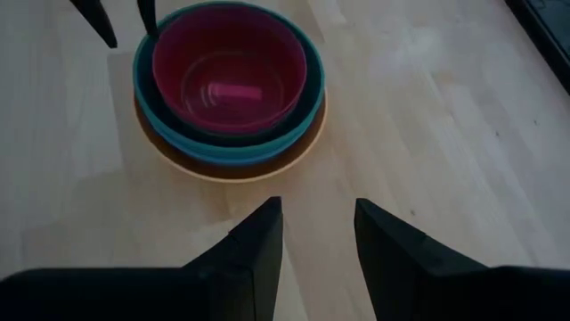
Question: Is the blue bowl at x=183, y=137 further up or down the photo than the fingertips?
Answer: up

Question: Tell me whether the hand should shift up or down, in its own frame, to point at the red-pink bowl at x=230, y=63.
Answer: up

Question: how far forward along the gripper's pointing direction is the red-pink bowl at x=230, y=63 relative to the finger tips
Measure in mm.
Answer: 193 mm

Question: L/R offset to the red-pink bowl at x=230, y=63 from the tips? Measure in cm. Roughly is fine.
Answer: 6 cm left

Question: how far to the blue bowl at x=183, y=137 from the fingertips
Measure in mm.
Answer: 128 mm

